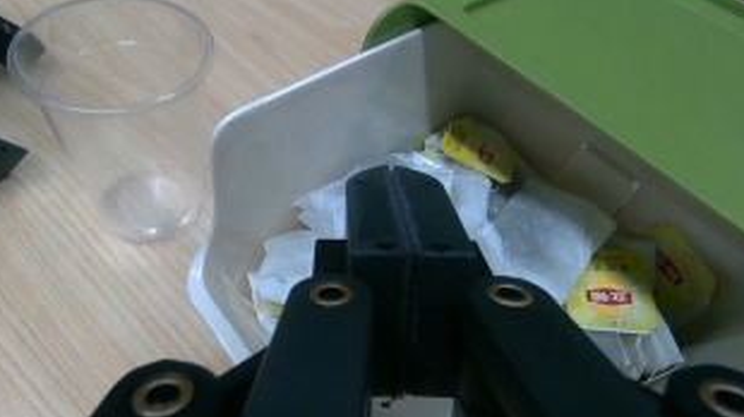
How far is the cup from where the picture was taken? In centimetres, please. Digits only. 22.2
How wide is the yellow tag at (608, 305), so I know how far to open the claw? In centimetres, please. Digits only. 2.5
